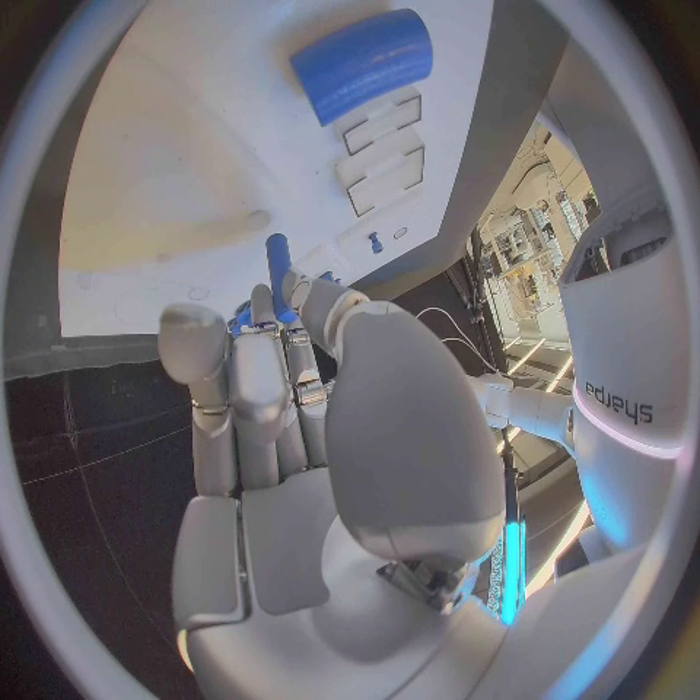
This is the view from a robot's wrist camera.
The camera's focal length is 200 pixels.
What's the 3D distance point [301, 161] to point [269, 185]? roughly 0.026 m
Checking: how far is point [318, 223] from my camera right now? 0.179 m or so.
Looking at this photo, would you say point [223, 213] is nearer to the camera than point [460, 174]? Reply YES or NO. YES.
How far into the scene is point [283, 178], counting from the camera? Around 0.115 m.
depth of point [422, 238] About 0.315 m.
How far off is point [269, 185] from whoever took this picture? About 0.115 m from the camera.
